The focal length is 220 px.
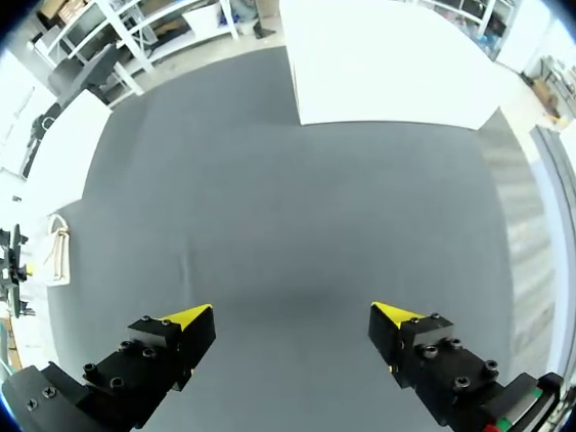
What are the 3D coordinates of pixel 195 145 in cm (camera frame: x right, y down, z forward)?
(-16.6, -12.8, 35.2)

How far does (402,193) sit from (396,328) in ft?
0.82

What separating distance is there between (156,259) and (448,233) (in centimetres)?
45.1

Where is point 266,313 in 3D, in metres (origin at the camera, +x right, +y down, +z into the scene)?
(-0.028, 0.124, 0.255)

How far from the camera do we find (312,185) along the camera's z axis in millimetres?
299

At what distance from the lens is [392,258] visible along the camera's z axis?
25.5 cm

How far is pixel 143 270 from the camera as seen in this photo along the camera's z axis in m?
0.29

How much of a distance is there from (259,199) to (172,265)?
0.17 m

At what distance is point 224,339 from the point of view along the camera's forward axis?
250 mm

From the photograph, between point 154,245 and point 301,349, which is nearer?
point 301,349

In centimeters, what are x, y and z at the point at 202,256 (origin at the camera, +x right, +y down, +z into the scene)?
(-12.3, 5.7, 28.9)

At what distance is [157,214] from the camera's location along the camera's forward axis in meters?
0.32

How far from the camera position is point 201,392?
0.740 feet

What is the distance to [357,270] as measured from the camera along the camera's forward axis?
0.26m

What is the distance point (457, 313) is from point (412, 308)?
83 millimetres

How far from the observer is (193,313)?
9.6 centimetres

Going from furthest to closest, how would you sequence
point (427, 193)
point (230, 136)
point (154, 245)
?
point (230, 136) > point (154, 245) > point (427, 193)

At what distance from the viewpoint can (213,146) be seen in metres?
0.34

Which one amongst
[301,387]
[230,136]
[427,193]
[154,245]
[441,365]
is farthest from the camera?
[230,136]

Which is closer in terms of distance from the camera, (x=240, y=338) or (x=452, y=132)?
(x=240, y=338)

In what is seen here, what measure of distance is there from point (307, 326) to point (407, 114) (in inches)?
14.33

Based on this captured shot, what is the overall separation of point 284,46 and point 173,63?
2.28m

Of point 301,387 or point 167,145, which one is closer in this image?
point 301,387
